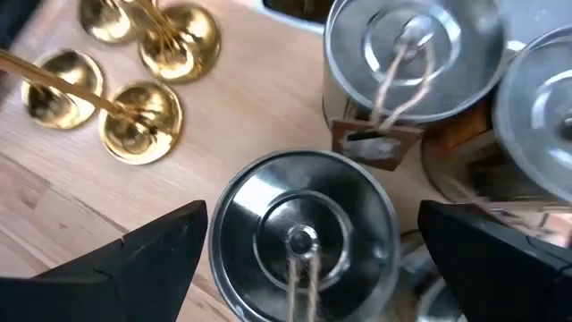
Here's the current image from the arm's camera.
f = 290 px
If I'm looking through this camera, how far away is pixel column 120, row 247? In millimeters, please. Just the number. -> 68
Does pixel column 138, row 40 appear closer to the camera than pixel column 418, row 85 in this picture? Answer yes or no. -> No.
Compared with pixel column 202, row 302, is pixel column 332, row 75 closer to the camera? Answer yes or no. -> Yes.
Need to know the nearer one: pixel column 160, row 29 or pixel column 458, row 196. -> pixel column 458, row 196
how far is pixel column 120, row 247 from pixel column 332, row 75 in real life
In millimeters, please. Just the number. -> 101
